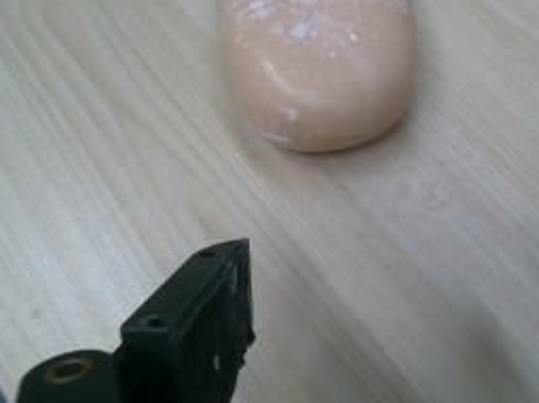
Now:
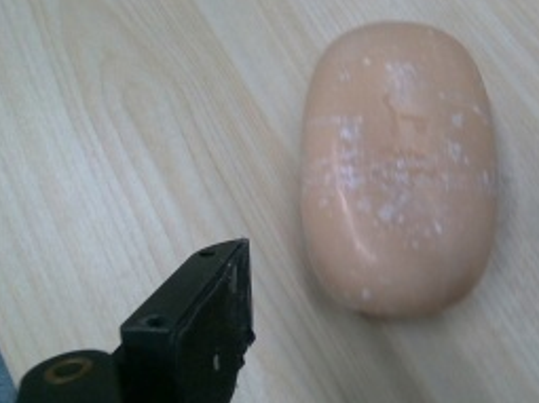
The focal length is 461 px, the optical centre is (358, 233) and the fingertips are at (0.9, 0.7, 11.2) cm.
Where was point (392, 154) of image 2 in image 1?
out of view
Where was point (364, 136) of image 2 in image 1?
out of view
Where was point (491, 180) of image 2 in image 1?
out of view
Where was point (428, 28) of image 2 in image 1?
out of view
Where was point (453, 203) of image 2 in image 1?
[364, 15]
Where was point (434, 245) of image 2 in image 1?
[351, 52]
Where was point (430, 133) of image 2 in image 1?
out of view
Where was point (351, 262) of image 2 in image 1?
[271, 82]
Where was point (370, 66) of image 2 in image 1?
out of view
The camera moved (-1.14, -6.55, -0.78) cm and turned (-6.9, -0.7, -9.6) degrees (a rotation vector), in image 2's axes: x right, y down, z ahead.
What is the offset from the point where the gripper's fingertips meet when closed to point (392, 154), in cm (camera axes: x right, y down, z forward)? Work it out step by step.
Same point in image 1: out of view, so can't triangulate
Depth ~ 12.8 cm
Right of the camera = (x - centre x) * depth / focal length = (392 - 358) * 12.8 / 461 = 0.9 cm
Down from the camera = (y - centre y) * depth / focal length = (154 - 233) * 12.8 / 461 = -2.2 cm
From the fingertips = (right, down, depth) - fingertips = (0.9, -2.2, 12.8) - (0.9, 0.7, 11.2) = (0.0, -2.9, 1.6) cm
If I closed now, would that point be between the fingertips? no
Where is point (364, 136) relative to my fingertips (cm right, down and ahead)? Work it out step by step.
Same point in image 1: out of view, so can't triangulate
Depth ~ 12.9 cm
Right of the camera = (x - centre x) * depth / focal length = (364 - 358) * 12.9 / 461 = 0.2 cm
Down from the camera = (y - centre y) * depth / focal length = (136 - 233) * 12.9 / 461 = -2.7 cm
From the fingertips = (right, down, depth) - fingertips = (0.2, -2.7, 12.9) - (0.9, 0.7, 11.2) = (-0.7, -3.4, 1.7) cm
If I closed now, would that point be between the fingertips? no
